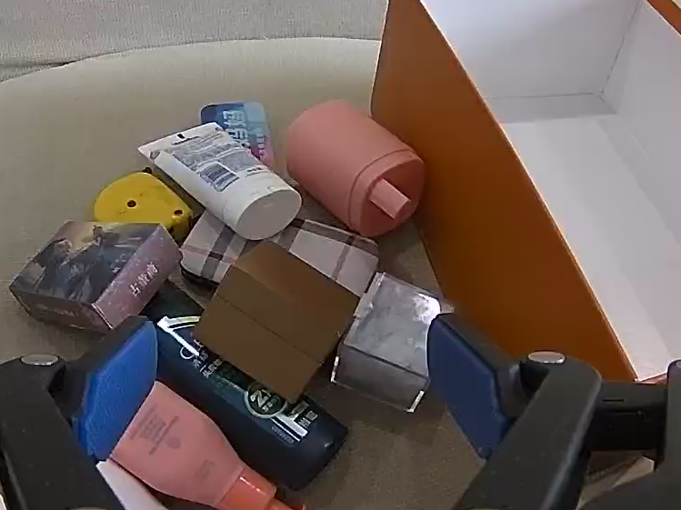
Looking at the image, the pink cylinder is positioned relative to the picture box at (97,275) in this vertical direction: up.
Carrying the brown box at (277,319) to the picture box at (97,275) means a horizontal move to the left in the frame.
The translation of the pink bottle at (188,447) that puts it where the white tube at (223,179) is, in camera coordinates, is 7 mm right, 120 mm up and 99 mm forward.
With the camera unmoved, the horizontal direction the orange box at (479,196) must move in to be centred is left.
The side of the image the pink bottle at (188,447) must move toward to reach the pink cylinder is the right.
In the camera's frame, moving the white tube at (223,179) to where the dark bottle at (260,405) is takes 25 mm right, 104 mm down and 82 mm back.
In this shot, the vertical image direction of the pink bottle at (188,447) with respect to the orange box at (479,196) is down.
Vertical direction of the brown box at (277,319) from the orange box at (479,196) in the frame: down
